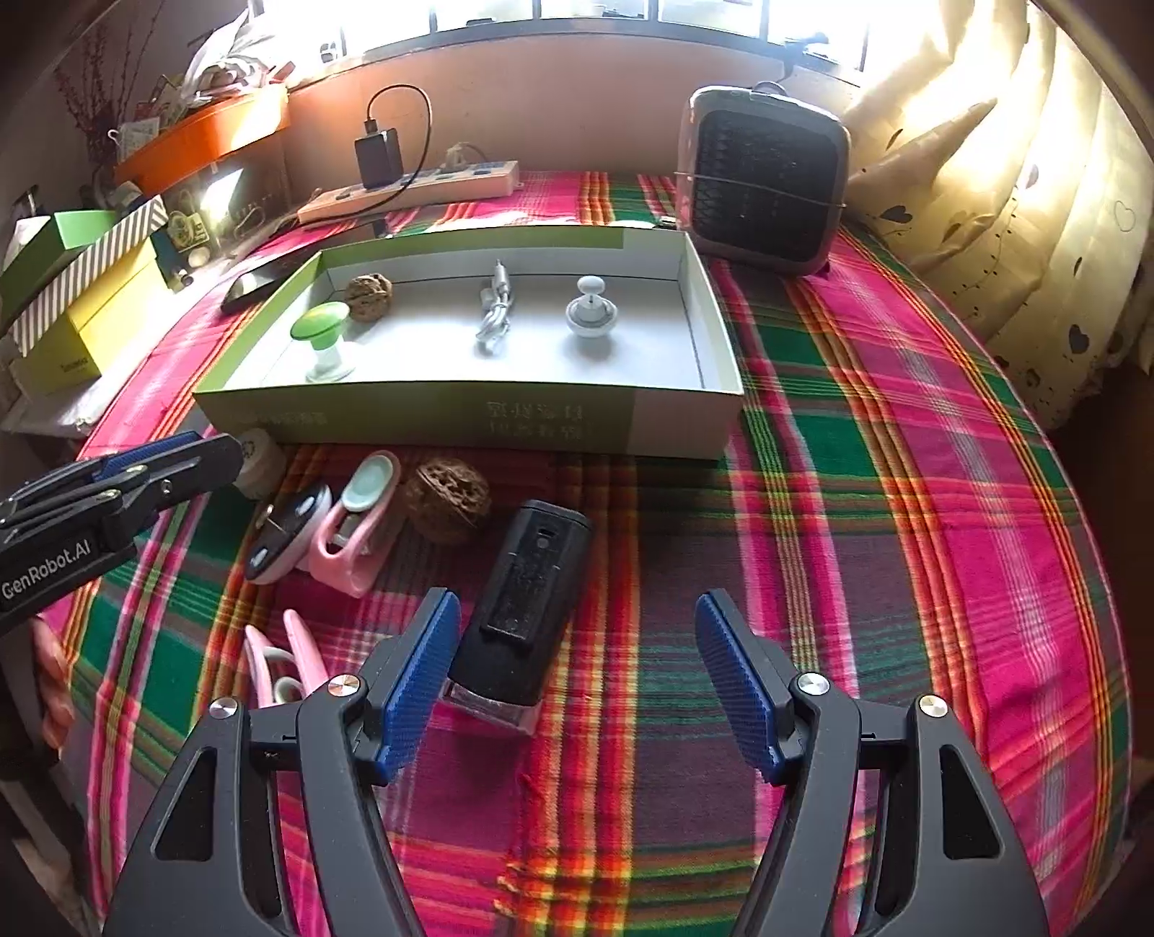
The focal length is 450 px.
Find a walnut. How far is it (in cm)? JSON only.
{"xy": [448, 500], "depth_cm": 13.2}
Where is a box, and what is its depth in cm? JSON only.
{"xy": [461, 426], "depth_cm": 16.0}
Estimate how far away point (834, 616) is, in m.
0.13
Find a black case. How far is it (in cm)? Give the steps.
Location: (522, 605)
Edges: (482, 594), (565, 626)
Size in pixels = √((565 − 482)² + (626 − 594)²) = 89 px
Real size ≈ 2.4 cm
Depth = focal length × real size / size in pixels = 450 × 2.4 / 89 = 12.1 cm
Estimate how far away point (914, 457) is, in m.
0.17
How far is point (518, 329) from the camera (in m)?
0.22
